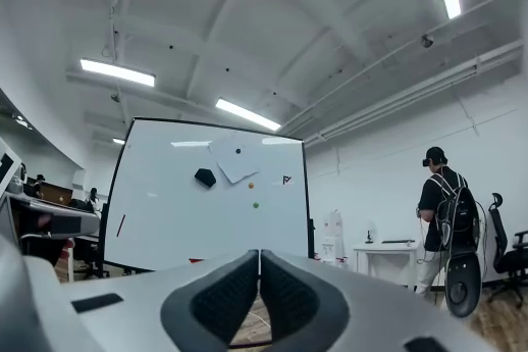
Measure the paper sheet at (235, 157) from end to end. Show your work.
Real span ≈ 28.5 cm
Opposite edges: (226, 137), (245, 177)
Span in pixels = √((245 - 226)² + (177 - 137)²) = 44 px
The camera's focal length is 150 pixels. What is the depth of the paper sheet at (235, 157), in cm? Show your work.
Distance from the camera = focal length · real span / span in pixels = 150 · 28.5 / 44 = 97.2 cm
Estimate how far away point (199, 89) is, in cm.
295.6
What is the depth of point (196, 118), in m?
3.541
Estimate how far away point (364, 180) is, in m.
2.526
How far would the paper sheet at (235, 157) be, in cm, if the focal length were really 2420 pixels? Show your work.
Distance from the camera = focal length · real span / span in pixels = 2420 · 28.5 / 44 = 1567.5 cm
